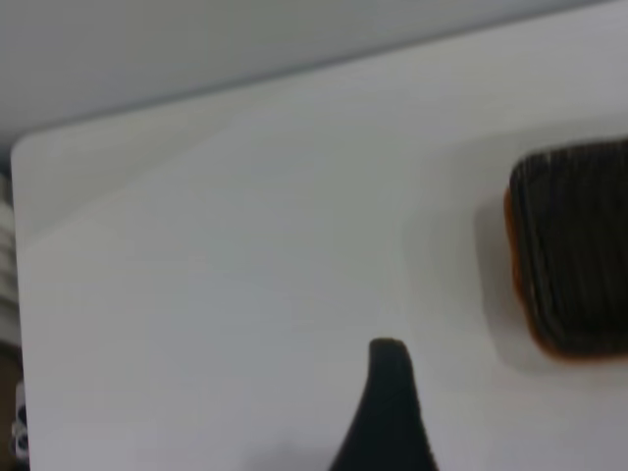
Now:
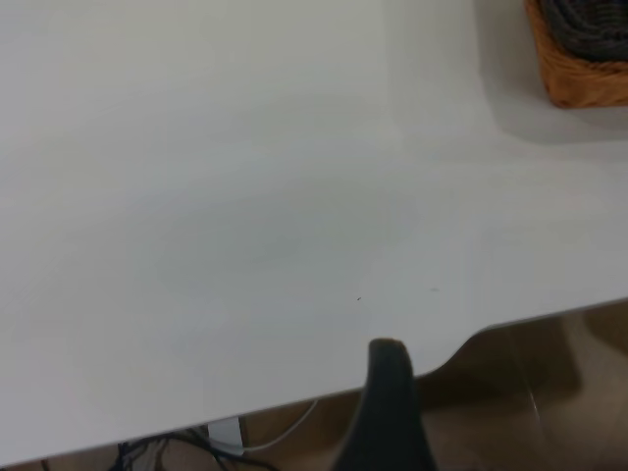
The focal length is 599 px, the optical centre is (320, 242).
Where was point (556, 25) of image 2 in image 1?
[537, 328]
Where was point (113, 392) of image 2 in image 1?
out of view
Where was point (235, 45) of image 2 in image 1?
[281, 292]
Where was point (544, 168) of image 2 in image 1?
[536, 399]
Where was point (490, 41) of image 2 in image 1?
[488, 283]
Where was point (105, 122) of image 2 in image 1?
[182, 366]
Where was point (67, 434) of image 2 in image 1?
out of view
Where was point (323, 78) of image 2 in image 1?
[354, 320]
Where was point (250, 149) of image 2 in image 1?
[299, 387]
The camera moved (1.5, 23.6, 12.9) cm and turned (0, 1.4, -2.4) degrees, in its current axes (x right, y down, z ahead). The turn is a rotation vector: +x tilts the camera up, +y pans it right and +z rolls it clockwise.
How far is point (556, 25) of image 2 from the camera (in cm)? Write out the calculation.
Same point in image 1: (537, 328)
Lens distortion: small
Corrected for the turn = (537, 328) rotated by (0, -1.4, 2.4) degrees = (517, 336)
Disparity in y = 336 − 25 = 311 px
Pixels from centre = 336 − 242 = 94 px
Depth = (focal length × move down − pixels from centre × move ahead) / disparity = (599 × 23.6 − 94 × 12.9) / 311 = (14136.4 − 1212.6) / 311 = 12923.8 / 311 = 41.6 cm
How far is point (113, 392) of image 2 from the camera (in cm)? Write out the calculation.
Same point in image 1: out of view, so can't triangulate
Depth ≈ 45.9 cm
